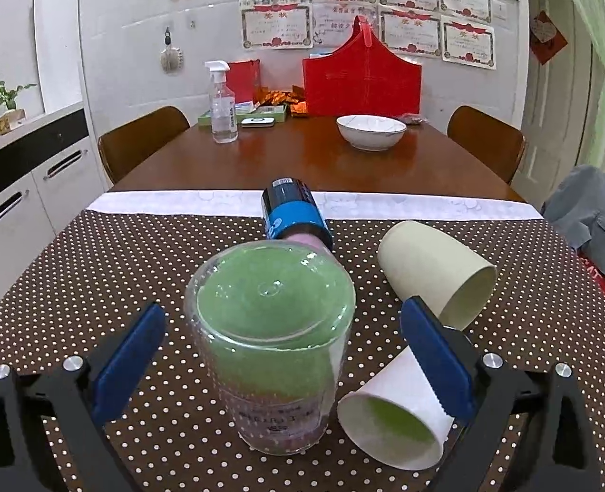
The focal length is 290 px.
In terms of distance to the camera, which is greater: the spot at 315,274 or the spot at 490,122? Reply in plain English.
The spot at 490,122 sits farther back.
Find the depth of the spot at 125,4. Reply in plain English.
Maybe 774 millimetres.
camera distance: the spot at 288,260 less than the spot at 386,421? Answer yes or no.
Yes
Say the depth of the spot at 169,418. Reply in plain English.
Maybe 177 millimetres.
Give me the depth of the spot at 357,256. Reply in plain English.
Close to 335 millimetres.
